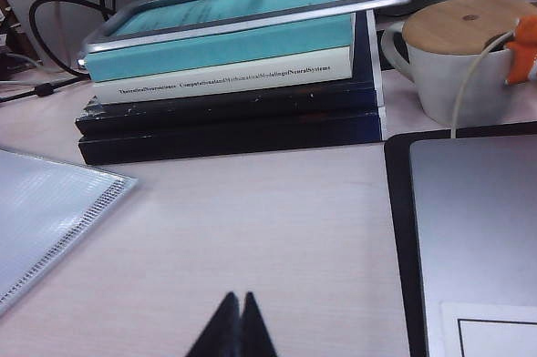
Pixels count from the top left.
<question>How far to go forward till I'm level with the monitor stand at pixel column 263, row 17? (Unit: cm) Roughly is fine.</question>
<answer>31 cm</answer>
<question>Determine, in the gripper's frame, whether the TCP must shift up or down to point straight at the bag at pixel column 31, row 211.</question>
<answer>down</answer>
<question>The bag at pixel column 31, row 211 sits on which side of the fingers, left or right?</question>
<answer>left</answer>
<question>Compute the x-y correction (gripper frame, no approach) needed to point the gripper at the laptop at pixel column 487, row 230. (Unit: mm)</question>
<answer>right by 119 mm / down by 82 mm</answer>
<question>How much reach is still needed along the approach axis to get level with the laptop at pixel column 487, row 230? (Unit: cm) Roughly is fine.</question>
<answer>11 cm</answer>
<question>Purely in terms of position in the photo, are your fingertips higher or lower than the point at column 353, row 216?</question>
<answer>lower</answer>
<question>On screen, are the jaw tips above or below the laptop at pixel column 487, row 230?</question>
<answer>below</answer>
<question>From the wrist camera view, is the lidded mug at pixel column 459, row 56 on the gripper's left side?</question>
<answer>nope</answer>
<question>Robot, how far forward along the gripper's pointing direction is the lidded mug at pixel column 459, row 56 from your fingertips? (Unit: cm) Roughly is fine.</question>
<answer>23 cm</answer>
